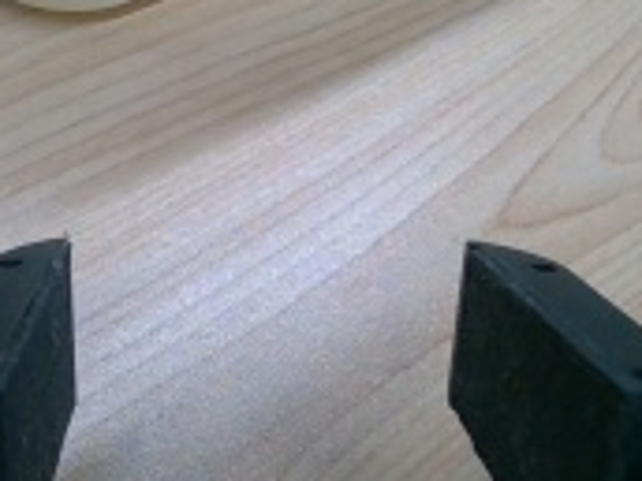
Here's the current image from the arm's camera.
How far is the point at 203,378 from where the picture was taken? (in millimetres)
123 mm
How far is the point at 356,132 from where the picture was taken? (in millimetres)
162 mm
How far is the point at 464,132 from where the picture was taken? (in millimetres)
167 mm
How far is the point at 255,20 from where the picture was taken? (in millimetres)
176 mm
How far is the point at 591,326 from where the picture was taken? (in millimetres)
84 mm
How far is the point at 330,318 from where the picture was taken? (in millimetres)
134 mm
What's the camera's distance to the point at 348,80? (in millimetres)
170 mm
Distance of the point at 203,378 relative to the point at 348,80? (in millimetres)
75 mm
